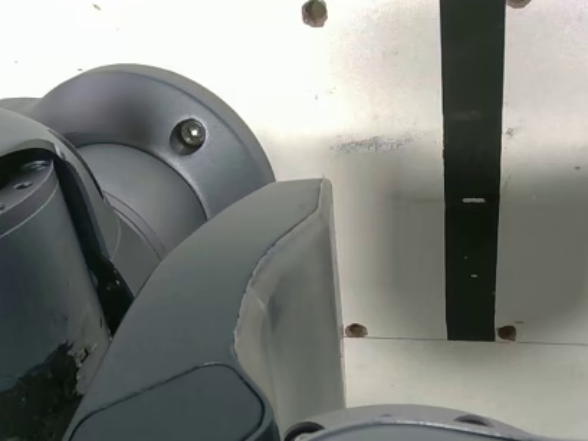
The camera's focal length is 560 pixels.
Question: For this image, is the camera closer to pixel (404, 345) or not, when compared with pixel (155, 342)?
Answer: No.

Question: For this image, is the camera closer to pixel (340, 191) or not, when compared with pixel (456, 23)?
Answer: No.

Question: For this image, is the camera closer to pixel (403, 272) or not, when compared with pixel (396, 392)?
Answer: Yes.

Question: Depth of pixel (196, 171) from the viewer? A rough figure will do. Don't use digits.
Answer: Twenty centimetres.

